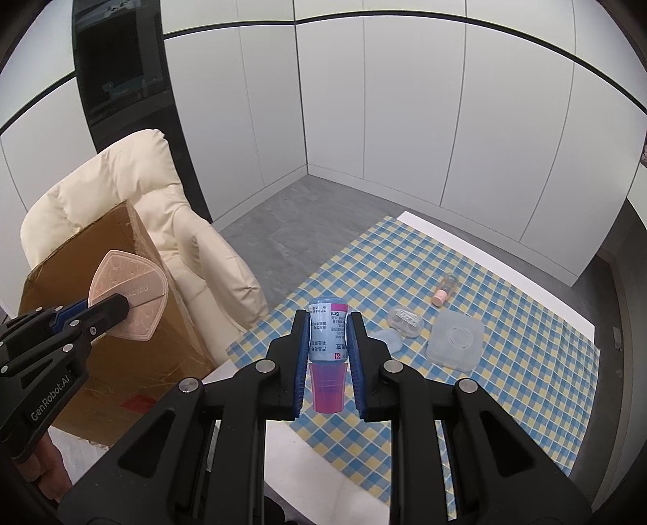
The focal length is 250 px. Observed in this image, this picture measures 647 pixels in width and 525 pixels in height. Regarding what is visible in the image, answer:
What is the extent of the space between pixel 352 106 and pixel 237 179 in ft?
2.340

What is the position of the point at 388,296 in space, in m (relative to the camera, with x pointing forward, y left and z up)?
(0.384, -0.101, -0.066)

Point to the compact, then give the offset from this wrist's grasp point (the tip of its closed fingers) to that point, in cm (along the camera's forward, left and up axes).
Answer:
(143, 278), offset (1.6, 13.2, 1.9)

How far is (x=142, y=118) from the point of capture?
2.153 feet

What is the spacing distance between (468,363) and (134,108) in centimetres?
118.7

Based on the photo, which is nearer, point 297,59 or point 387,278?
point 387,278

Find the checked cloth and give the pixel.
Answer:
[506, 404]

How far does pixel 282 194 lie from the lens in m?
1.466

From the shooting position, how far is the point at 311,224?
1.244 meters

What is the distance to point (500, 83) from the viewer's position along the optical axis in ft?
1.998

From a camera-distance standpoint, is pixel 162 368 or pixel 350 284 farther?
pixel 350 284

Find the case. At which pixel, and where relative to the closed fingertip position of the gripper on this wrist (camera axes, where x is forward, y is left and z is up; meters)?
(455, 341), offset (0.159, -0.175, -0.081)

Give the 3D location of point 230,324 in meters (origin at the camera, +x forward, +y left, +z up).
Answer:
(0.413, 0.169, -0.124)

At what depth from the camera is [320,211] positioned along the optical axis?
1.320 meters

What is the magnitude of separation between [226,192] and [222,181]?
2.81 inches

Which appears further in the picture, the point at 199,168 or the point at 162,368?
the point at 199,168

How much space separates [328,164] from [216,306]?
4.131 ft

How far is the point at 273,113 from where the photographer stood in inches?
46.33

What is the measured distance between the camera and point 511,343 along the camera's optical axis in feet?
0.975

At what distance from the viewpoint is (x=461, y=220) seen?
1.135 metres

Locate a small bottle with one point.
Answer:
[328, 335]

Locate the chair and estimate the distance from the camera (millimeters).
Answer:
(134, 194), 468 millimeters
